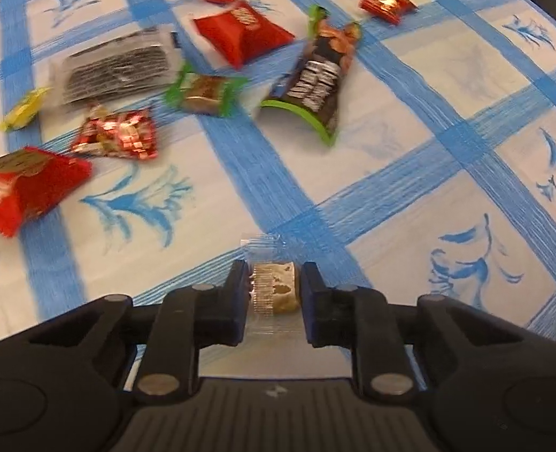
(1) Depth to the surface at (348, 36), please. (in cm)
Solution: Approx. 23.7 cm
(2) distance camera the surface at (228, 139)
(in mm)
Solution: Approx. 214 mm
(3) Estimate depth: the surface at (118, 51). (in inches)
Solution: Approx. 8.4 in
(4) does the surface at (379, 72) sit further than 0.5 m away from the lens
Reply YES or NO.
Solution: NO
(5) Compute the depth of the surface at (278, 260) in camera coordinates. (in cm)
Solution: Approx. 18.4 cm
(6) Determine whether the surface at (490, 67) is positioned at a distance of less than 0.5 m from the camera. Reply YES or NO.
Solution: YES
